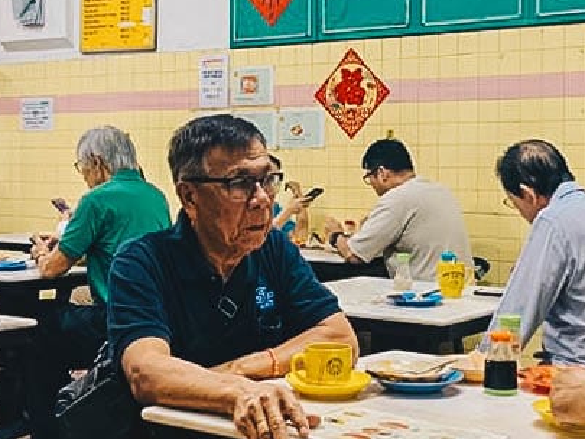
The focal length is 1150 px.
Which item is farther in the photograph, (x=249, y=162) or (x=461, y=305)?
(x=461, y=305)

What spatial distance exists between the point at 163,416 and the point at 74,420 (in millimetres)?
303

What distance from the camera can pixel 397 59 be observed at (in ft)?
22.8

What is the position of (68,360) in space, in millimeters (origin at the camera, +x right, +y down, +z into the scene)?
(-1064, 671, 5476)

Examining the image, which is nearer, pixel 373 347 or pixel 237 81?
pixel 373 347

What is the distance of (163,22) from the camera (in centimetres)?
797

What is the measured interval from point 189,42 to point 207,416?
5.85 m

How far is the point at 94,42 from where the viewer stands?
8.31m

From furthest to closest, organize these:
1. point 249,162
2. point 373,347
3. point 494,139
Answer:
point 494,139 → point 373,347 → point 249,162

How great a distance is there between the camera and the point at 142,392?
2381 millimetres

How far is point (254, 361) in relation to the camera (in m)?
2.54

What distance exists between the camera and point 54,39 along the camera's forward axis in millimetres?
8481

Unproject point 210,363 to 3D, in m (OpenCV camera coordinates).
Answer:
(-0.19, 0.33, 2.65)

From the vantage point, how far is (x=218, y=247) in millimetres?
2668

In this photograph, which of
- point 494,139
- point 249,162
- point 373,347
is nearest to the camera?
point 249,162

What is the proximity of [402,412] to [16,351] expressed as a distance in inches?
155

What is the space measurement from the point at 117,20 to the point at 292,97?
1591 mm

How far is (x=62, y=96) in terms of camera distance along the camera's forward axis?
336 inches

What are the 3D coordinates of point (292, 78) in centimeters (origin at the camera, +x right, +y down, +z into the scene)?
(0, -91, 738)

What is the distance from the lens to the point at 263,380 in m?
2.56

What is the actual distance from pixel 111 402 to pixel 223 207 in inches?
19.9

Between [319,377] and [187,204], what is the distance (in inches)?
21.0
